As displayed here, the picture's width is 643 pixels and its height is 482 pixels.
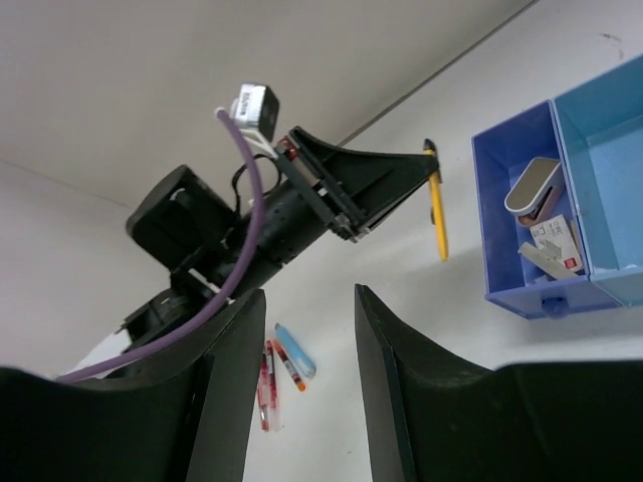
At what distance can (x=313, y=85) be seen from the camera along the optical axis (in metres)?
0.635

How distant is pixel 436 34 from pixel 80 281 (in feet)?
2.580

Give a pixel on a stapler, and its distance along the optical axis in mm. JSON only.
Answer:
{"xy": [532, 190], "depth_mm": 348}

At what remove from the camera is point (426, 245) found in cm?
47.3

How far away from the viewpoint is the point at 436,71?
0.603m

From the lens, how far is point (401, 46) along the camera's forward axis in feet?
1.870

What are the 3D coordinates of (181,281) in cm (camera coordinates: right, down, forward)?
(-11.3, 3.0, 31.5)

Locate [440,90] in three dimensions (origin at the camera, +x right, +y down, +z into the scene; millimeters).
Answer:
(165, -216, 558)

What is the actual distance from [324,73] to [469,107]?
235 millimetres

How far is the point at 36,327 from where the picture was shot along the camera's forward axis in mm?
717

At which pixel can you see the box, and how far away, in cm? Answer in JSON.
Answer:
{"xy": [543, 299], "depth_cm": 30.3}

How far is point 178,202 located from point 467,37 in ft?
1.590

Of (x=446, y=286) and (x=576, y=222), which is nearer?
(x=576, y=222)

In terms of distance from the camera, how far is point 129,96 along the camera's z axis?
0.654 m

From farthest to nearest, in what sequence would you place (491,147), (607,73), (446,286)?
(446,286)
(491,147)
(607,73)

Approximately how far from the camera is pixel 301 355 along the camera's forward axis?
0.570 meters

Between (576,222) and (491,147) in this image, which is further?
(491,147)

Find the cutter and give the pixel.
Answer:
[437, 215]

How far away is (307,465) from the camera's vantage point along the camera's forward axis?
1.611ft

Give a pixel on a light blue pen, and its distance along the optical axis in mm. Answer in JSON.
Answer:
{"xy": [293, 351], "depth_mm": 588}

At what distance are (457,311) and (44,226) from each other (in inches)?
31.70
